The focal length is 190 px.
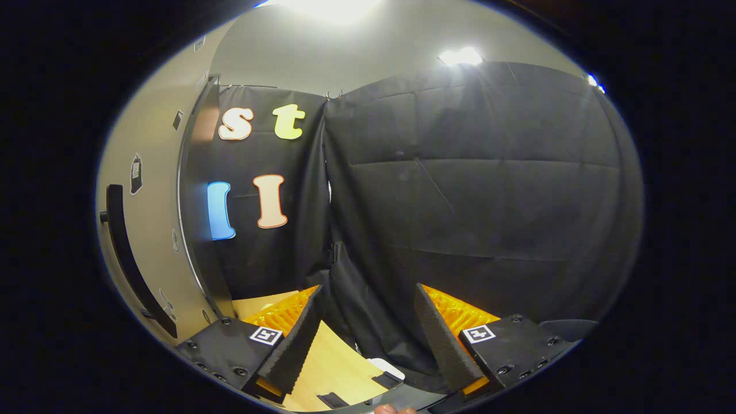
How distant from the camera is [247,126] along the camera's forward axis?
2.487ft

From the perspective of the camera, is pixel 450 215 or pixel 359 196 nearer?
pixel 450 215

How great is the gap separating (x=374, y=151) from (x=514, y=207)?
66.8 cm

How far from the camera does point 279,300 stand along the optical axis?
0.71 m

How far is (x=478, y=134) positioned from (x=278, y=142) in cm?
102.6

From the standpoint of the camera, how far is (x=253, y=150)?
0.81m

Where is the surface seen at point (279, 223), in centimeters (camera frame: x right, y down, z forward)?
(-50.0, 8.0, 92.4)

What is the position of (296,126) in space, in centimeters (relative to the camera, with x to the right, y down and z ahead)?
(-47.4, -62.2, 101.0)

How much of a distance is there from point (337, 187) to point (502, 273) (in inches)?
36.27

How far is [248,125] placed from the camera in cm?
76.0

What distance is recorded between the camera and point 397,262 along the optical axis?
2.516 feet

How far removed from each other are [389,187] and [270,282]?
0.85 meters

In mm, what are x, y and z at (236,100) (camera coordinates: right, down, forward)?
(-764, -715, 654)

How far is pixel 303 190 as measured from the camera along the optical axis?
104.1 cm

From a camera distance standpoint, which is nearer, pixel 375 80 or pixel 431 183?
pixel 431 183

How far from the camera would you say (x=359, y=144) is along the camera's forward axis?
90.7 cm

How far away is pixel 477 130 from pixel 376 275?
0.84 metres

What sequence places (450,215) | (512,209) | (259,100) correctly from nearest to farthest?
(512,209), (450,215), (259,100)

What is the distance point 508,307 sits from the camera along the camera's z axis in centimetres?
47.3

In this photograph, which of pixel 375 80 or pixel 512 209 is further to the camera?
pixel 375 80

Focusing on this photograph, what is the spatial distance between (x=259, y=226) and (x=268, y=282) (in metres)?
0.35

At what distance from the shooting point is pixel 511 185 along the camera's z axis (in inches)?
19.39

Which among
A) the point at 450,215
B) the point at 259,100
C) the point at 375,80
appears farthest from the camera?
the point at 375,80
